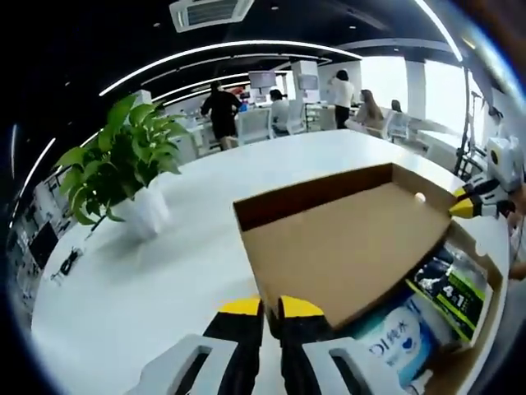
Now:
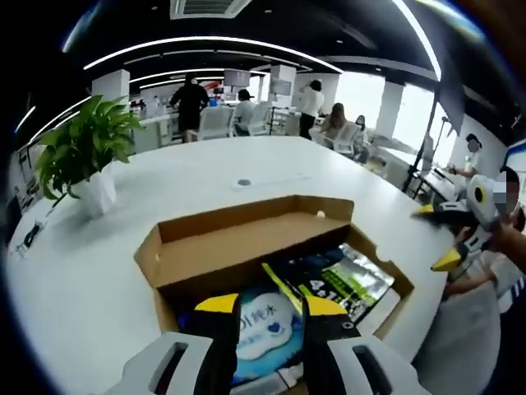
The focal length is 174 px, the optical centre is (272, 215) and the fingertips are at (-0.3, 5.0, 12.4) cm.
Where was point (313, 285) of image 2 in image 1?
[447, 292]
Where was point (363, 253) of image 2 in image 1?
[463, 250]
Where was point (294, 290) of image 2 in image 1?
[436, 301]
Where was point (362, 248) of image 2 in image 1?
[463, 245]
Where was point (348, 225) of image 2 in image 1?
[451, 221]
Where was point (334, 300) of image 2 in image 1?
[464, 303]
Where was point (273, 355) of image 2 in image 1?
[407, 371]
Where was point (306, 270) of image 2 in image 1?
[437, 277]
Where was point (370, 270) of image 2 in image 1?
[472, 267]
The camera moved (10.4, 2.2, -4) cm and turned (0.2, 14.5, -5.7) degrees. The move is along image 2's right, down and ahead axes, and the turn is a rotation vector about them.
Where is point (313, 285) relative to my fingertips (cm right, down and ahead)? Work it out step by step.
Same point in image 1: (447, 292)
Lens distortion: too large to triangulate
Estimated depth ≈ 18.3 cm
Right of the camera ≈ 4.7 cm
Down from the camera ≈ 8.0 cm
Offset = (right, down, depth) - fingertips = (4.7, 8.0, 18.3) - (-0.3, 5.0, 12.4) = (5.0, 3.0, 5.9) cm
Is that point where the fingertips would close? no
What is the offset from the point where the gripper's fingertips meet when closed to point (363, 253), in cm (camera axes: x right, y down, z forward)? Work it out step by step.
Same point in image 1: (463, 250)
Lens distortion: too large to triangulate
Estimated depth ≈ 24.8 cm
Right of the camera ≈ 14.7 cm
Down from the camera ≈ 6.2 cm
Offset = (right, down, depth) - fingertips = (14.7, 6.2, 24.8) - (-0.3, 5.0, 12.4) = (15.0, 1.2, 12.4) cm
Is that point where the fingertips would close? no
